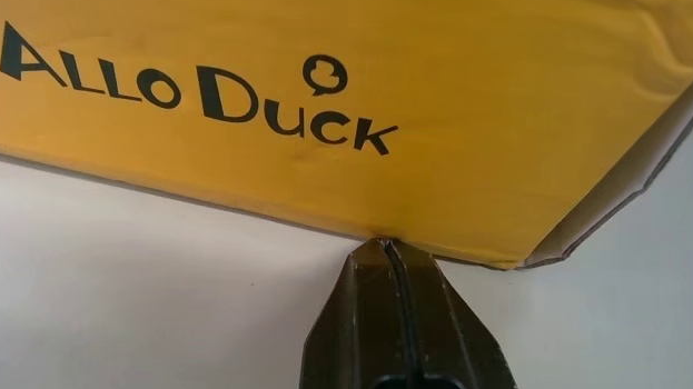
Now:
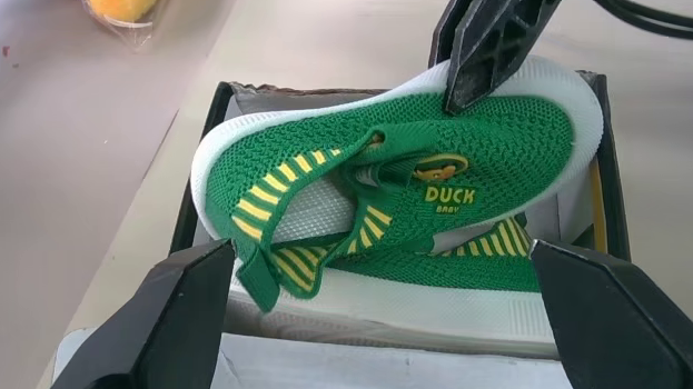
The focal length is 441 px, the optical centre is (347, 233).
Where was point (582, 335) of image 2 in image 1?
on the gripper
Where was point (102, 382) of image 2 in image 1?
on the gripper
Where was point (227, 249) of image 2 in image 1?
on the gripper
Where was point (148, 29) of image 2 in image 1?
out of view
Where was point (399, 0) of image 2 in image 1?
out of view
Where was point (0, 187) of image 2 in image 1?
out of view
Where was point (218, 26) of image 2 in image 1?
out of view
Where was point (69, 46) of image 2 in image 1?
out of view
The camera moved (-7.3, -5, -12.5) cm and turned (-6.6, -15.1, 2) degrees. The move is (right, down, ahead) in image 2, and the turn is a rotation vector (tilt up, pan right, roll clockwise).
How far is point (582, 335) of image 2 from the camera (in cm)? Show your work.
Same point in image 1: it moves with the camera, so can't triangulate
Estimated depth ≈ 8.2 cm
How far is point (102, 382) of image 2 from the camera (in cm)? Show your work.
Same point in image 1: it moves with the camera, so can't triangulate
Estimated depth ≈ 5.9 cm
